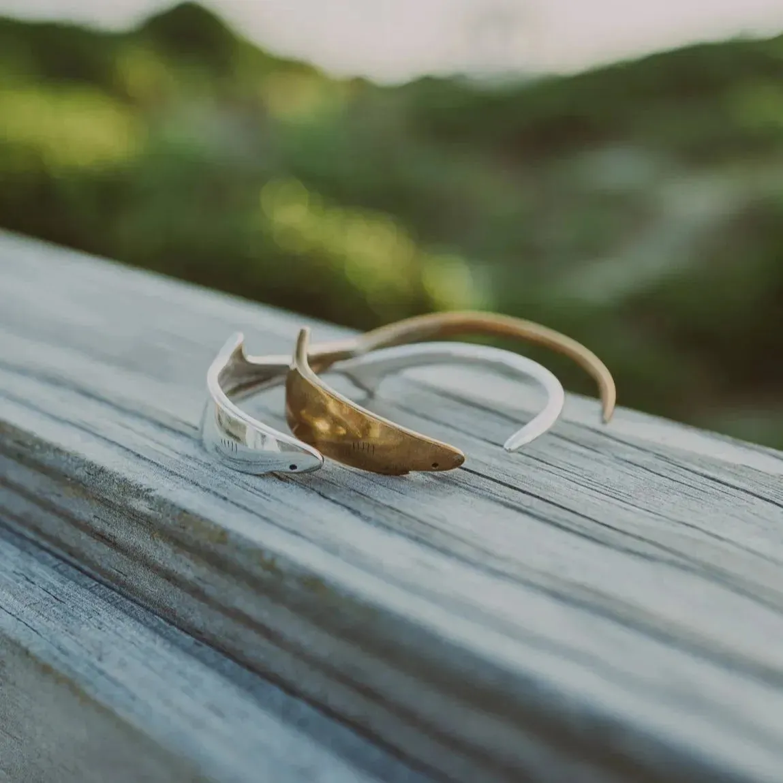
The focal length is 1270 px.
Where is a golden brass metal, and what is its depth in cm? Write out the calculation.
Location: (379, 433)
Endpoints: (288, 421), (587, 348)
Size in pixels = √((587 − 288)² + (421 − 348)²) = 308 px
Physical size ≈ 5.2 cm
Distance = focal length × physical size / size in pixels = 1270 × 5.2 / 308 = 21.4 cm
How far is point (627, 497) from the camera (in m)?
0.199
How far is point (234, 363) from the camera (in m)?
0.238
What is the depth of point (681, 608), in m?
0.171
